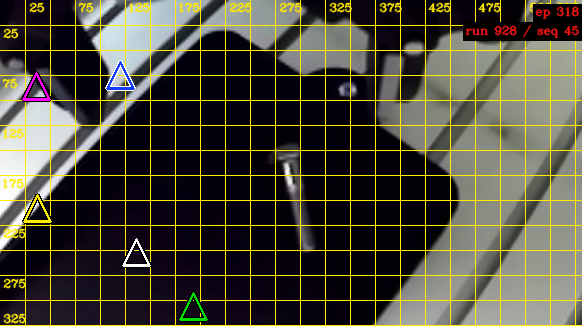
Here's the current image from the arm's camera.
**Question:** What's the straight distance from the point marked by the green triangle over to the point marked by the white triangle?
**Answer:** ~1.5 inches

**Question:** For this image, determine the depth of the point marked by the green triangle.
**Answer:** Looks like 9.0 inches.

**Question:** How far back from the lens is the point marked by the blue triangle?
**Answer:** The depth is 11.4 inches.

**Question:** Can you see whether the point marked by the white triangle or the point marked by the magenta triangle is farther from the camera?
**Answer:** That would be the point marked by the magenta triangle.

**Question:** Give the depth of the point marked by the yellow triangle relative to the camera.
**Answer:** The camera is 9.4 inches from the point marked by the yellow triangle.

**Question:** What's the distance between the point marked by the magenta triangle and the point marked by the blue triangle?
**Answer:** About 2.2 inches, straight-line.

